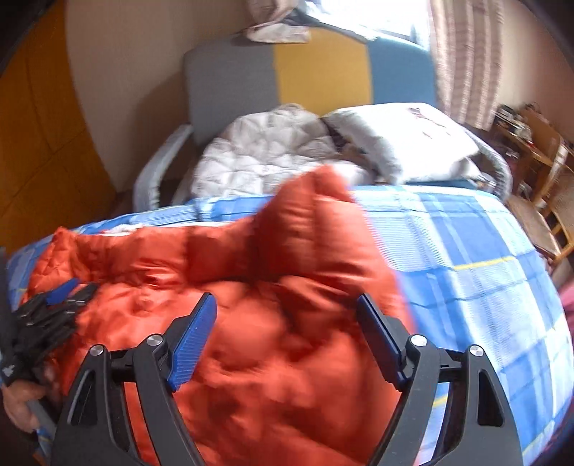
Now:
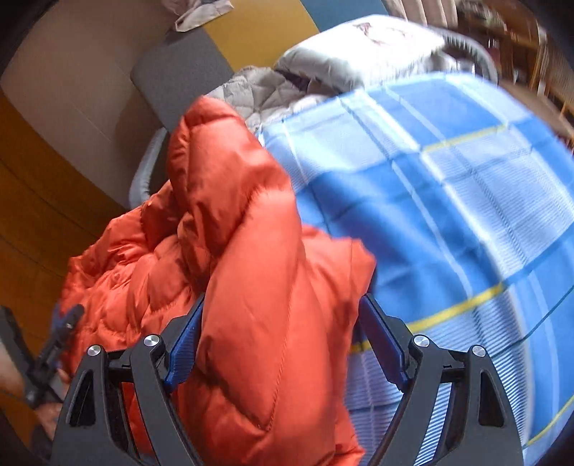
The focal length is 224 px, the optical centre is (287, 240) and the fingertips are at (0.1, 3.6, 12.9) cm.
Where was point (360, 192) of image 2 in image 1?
[408, 294]
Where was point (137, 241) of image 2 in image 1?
[175, 266]
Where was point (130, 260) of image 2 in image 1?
[163, 286]
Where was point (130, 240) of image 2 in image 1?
[167, 263]
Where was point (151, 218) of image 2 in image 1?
[210, 253]
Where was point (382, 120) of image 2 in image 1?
[428, 229]
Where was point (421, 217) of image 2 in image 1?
[442, 326]
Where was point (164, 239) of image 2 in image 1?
[224, 283]
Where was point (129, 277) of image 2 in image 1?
[163, 308]
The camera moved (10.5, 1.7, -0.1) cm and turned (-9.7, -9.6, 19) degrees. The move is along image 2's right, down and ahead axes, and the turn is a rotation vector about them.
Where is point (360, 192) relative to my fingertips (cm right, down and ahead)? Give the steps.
Match in image 1: (408, 294)
Lens distortion: too large to triangulate
Depth ≈ 18.7 cm
Right of the camera ≈ 6.5 cm
Down from the camera ≈ -4.2 cm
From the fingertips = (right, down, depth) - fingertips = (6.5, -4.2, 18.7) - (0.1, 3.6, 12.9) = (6.4, -7.8, 5.8) cm
Between the fingers? no
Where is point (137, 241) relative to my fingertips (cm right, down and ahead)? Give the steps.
Match in image 1: (175, 266)
Lens distortion: too large to triangulate
Depth ≈ 20.7 cm
Right of the camera ≈ -16.6 cm
Down from the camera ≈ 0.1 cm
From the fingertips = (right, down, depth) - fingertips = (-16.6, 0.1, 20.7) - (0.1, 3.6, 12.9) = (-16.7, -3.5, 7.8) cm
Between the fingers? no
